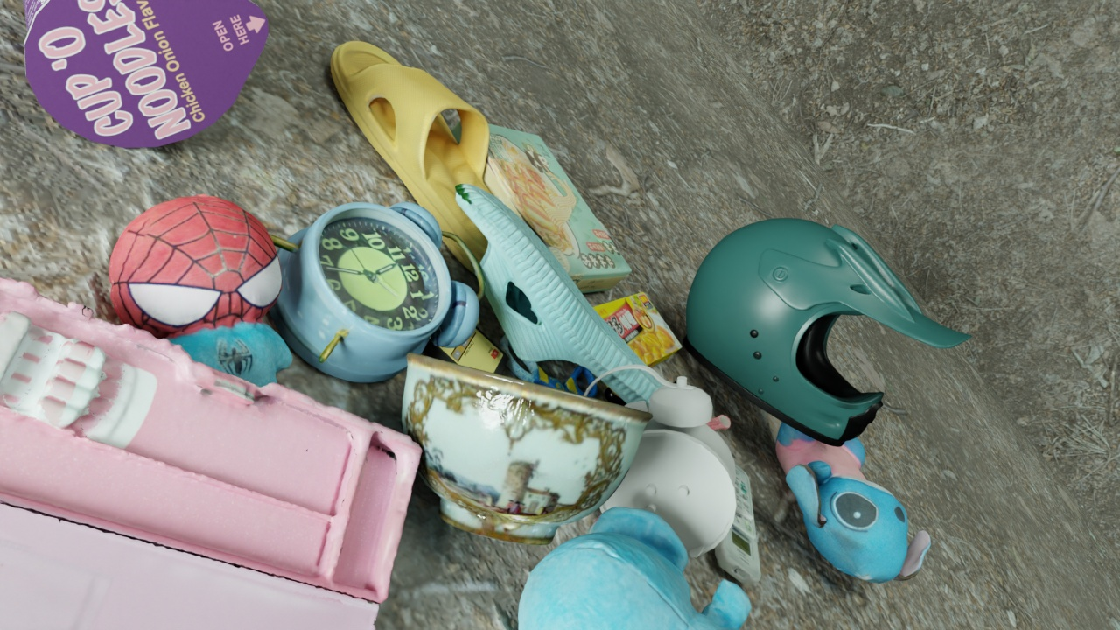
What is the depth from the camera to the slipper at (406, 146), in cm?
72.7
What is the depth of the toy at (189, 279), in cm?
44.2
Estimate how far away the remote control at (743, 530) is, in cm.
74.6
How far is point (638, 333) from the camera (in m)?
0.800
